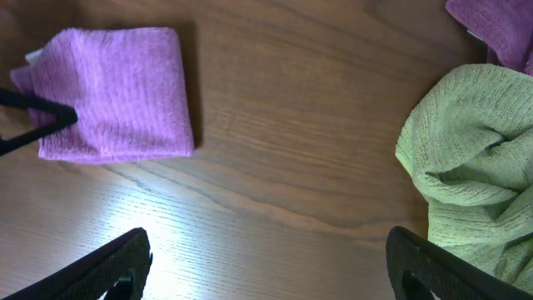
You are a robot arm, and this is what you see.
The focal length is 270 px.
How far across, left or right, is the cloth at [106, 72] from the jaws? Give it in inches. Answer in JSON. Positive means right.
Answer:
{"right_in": -6.2}
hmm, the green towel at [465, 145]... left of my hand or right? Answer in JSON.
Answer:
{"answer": "right"}
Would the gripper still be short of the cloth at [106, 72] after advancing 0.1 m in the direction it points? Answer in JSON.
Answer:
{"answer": true}
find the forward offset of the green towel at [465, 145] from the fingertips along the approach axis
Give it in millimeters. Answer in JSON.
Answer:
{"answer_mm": 176}
